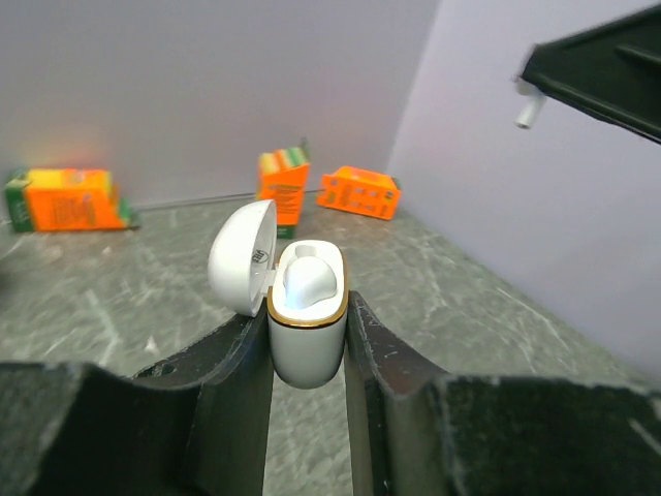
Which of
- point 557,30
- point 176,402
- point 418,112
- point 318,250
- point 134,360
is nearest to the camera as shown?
point 176,402

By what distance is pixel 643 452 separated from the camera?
31 mm

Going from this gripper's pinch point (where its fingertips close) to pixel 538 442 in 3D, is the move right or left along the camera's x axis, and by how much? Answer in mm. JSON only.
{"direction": "right", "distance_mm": 22}

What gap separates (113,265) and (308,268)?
52.2cm

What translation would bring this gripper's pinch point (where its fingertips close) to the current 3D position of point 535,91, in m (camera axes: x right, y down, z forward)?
(0.100, -0.091, 0.034)

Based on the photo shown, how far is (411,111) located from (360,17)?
244 millimetres

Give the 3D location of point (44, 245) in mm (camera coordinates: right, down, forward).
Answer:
(-390, -7, 549)

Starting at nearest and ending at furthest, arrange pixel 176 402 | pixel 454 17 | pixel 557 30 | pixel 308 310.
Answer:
pixel 176 402, pixel 308 310, pixel 557 30, pixel 454 17

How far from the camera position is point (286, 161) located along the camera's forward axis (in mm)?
647

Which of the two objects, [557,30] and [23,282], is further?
[557,30]

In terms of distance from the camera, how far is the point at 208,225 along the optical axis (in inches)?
26.81

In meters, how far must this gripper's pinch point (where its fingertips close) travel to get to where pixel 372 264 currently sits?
0.552

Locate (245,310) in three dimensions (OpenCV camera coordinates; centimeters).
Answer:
(-2.2, 1.6, 10.7)

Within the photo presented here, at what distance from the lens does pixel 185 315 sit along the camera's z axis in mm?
500

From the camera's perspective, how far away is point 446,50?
0.812m

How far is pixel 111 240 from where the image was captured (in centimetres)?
59.0

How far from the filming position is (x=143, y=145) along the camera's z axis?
653mm

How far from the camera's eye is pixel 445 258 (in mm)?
773

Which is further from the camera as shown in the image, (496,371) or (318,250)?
(496,371)

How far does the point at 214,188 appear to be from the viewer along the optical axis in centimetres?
77.3

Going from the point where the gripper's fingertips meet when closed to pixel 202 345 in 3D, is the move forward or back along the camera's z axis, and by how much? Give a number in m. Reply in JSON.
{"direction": "back", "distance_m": 0.057}

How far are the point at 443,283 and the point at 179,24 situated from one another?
1.900 feet

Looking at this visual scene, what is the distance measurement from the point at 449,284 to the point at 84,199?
1.918 feet

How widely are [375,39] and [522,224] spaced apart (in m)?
0.452

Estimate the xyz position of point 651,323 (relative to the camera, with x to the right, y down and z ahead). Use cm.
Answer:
(50.2, 11.4, 62.4)

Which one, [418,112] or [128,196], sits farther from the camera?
[418,112]

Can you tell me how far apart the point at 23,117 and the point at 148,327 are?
1.131 ft
